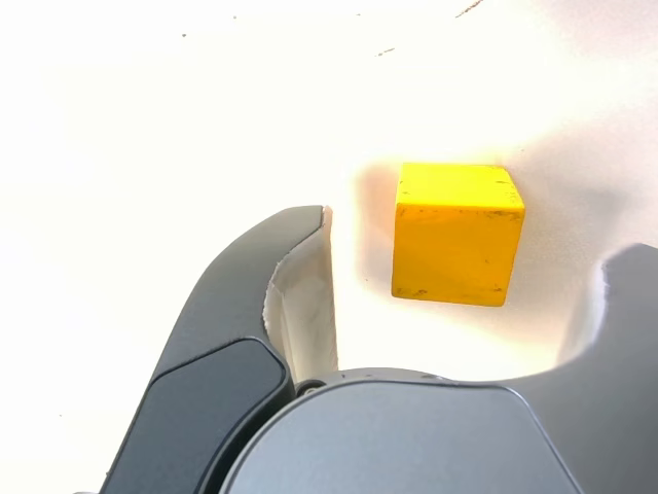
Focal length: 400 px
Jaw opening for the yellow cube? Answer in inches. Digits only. 1.5
